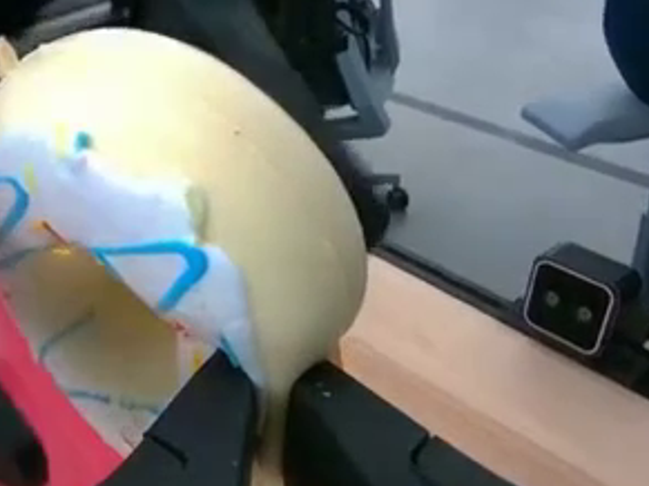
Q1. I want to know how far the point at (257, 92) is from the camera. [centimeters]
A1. 9.8

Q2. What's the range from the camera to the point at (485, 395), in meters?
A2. 0.393

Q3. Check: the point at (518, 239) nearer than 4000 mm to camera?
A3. Yes.

